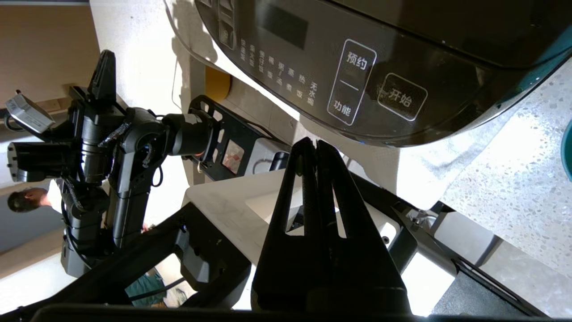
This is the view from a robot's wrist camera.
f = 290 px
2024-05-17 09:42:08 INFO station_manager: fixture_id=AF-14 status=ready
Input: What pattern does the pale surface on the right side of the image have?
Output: The pale surface has a speckled pattern.
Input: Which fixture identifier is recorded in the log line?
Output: AF-14
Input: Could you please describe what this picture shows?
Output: The picture shows a black gripper pointing towards a glossy dark appliance labelled in Chinese, with a speckled pale surface on the right and a black robotic arm and a person visible on the left.
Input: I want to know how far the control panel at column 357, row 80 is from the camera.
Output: about 6.0 inches
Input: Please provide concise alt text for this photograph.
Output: A robot's wrist camera views a black gripper beside a dark appliance with a touch panel, with a black robotic arm in the background.
